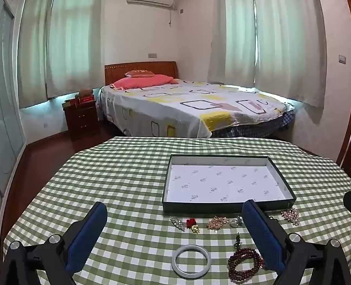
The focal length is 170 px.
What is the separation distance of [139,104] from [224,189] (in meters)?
1.04

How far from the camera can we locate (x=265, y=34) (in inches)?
57.46

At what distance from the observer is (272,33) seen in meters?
1.38

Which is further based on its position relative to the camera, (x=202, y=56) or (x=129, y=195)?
(x=202, y=56)

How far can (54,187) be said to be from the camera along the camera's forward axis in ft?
1.35

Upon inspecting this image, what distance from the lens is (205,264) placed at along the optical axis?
0.23 m

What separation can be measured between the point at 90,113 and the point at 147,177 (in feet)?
6.36

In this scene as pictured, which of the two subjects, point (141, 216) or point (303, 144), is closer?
point (141, 216)

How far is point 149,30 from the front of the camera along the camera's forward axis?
2.48m

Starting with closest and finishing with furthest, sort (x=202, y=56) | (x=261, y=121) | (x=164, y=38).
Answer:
(x=261, y=121)
(x=202, y=56)
(x=164, y=38)

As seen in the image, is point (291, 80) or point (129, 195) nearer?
point (129, 195)

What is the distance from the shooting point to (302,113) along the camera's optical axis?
146.5 cm

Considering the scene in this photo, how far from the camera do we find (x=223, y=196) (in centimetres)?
39.5

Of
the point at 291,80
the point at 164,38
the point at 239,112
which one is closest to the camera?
the point at 239,112

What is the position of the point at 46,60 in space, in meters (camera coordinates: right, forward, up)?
(-1.741, 1.580, 1.171)

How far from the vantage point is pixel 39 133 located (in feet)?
6.25

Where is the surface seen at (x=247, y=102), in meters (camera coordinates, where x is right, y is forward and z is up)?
(0.585, 1.268, 0.333)

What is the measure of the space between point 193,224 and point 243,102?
3.888ft

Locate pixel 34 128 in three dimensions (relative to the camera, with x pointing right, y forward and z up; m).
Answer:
(-2.090, 1.835, 0.261)

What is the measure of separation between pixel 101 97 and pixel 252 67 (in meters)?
2.06

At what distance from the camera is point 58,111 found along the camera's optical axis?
2022mm

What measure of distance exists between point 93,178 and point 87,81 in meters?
2.19

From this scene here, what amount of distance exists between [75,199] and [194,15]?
3.06 meters
